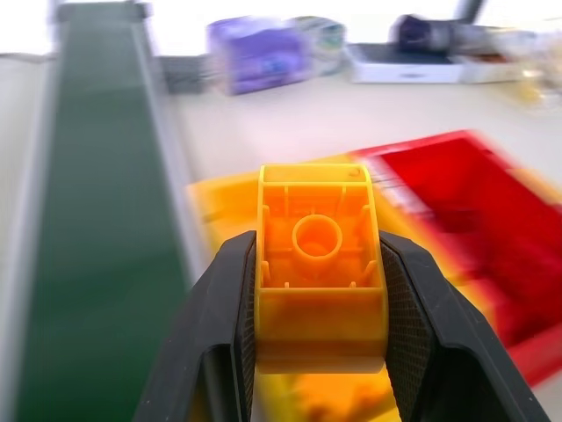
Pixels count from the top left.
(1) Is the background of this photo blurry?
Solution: Yes, the background is out of focus.
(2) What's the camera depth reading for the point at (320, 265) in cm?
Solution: 8.5 centimeters
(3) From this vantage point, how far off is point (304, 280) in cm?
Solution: 8.8 centimeters
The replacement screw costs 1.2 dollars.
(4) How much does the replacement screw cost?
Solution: 1.2 dollars
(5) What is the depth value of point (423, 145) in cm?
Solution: 27.6 centimeters
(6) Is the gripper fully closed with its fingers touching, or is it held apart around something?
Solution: The fingers are held apart, closed around an object.
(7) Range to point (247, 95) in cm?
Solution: 46.7 centimeters
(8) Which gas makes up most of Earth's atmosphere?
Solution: Nitrogen makes up most of Earth's atmosphere.
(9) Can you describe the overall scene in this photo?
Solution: A gripper with dark fingers is in the foreground, with a bright plastic piece between them. Behind it, out of focus, are colorful bins and a long dark green strip that looks like a conveyor belt. A purple package and a few other items sit farther back on a pale surface.
